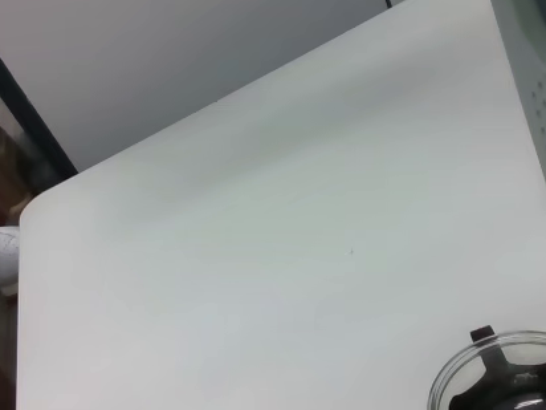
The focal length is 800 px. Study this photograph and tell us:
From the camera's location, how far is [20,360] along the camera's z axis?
1.914 feet

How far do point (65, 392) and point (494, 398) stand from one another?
0.289m

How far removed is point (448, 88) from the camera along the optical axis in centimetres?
61.5

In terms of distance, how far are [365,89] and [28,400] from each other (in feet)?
1.158

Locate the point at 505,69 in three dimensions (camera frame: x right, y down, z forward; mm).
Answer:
(173, -100, 601)

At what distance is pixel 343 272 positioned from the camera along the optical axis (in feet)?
1.664

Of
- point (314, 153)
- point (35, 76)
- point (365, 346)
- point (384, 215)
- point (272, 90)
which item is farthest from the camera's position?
point (35, 76)

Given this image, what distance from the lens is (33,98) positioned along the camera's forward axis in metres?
0.887

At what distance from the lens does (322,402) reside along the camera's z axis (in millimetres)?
435

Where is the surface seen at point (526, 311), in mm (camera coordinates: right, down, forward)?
(133, 56, 425)

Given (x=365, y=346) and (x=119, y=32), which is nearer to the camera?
(x=365, y=346)

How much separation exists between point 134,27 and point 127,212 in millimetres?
265

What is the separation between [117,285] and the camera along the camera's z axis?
1.973 ft

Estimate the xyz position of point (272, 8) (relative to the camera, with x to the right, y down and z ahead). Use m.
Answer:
(-0.001, -0.210, 0.865)

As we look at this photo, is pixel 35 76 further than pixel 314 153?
Yes

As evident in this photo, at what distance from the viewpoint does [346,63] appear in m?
0.714

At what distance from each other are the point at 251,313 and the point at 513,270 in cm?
16.5

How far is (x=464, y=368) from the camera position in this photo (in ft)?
1.236

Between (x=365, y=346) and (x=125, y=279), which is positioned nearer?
(x=365, y=346)

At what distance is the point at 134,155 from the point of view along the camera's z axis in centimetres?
75.1

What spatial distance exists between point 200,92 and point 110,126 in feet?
0.364

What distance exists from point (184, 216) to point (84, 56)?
12.42 inches

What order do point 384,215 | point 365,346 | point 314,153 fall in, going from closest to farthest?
point 365,346, point 384,215, point 314,153
